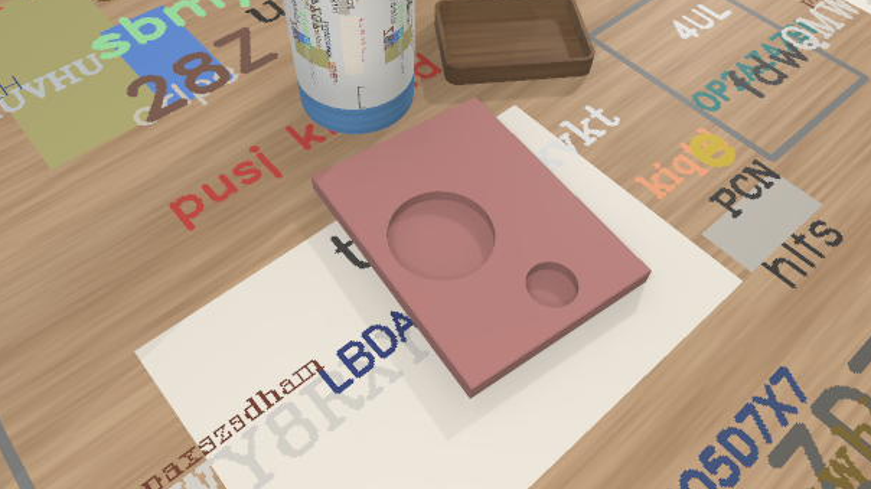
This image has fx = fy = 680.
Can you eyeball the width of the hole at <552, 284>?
1.9 centimeters
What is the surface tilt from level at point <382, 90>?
90 degrees
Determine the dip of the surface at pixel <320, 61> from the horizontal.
90 degrees
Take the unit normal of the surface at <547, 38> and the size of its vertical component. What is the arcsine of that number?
90 degrees
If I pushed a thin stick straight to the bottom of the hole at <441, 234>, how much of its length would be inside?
0.5 centimeters
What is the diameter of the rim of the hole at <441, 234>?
4.1 centimeters
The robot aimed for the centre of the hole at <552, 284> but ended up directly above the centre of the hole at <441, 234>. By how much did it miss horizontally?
4.5 centimeters
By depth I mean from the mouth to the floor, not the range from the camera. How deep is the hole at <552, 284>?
0.5 centimeters
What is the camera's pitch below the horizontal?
56 degrees
